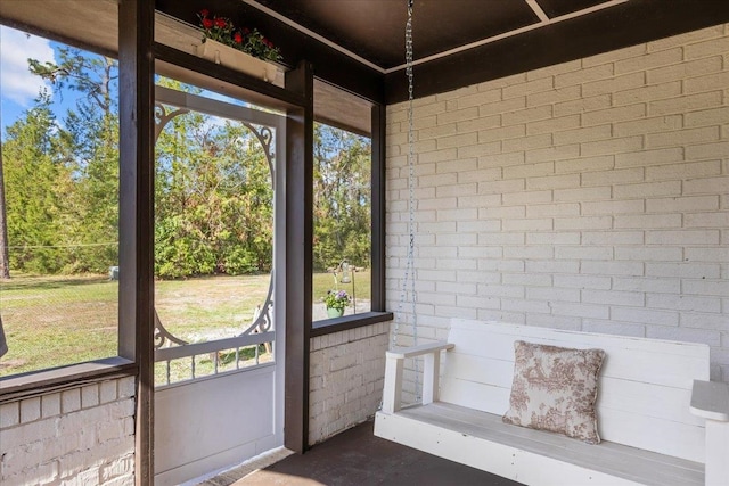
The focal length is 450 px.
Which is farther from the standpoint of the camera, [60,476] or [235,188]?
[235,188]

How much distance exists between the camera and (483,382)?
245cm

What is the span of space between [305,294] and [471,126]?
5.41ft

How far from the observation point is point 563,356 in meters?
2.18

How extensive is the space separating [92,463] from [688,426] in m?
2.54

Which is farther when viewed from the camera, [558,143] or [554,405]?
[558,143]

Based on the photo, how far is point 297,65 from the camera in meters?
2.85

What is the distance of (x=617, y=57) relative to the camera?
261cm

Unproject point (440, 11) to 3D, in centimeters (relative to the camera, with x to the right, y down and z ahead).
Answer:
(45, -138, 267)

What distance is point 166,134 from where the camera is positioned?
2385 mm

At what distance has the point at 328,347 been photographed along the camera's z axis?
10.0ft

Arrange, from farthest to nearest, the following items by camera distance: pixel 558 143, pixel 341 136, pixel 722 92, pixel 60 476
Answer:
pixel 341 136
pixel 558 143
pixel 722 92
pixel 60 476

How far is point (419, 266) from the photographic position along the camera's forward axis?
3.44 meters

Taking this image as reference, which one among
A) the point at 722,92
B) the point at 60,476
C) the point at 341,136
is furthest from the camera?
the point at 341,136

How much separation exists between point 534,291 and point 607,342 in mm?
735

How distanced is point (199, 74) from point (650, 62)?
2.46 meters

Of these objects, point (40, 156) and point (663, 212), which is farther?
point (663, 212)

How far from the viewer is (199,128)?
2.52m

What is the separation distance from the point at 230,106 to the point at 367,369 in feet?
6.79

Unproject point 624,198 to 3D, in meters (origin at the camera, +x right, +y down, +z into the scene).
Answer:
(1.50, -0.26, 2.58)

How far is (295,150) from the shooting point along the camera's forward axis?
2867 millimetres

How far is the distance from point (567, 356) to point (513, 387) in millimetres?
308

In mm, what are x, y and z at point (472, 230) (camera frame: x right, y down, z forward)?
(761, -89, 3170)
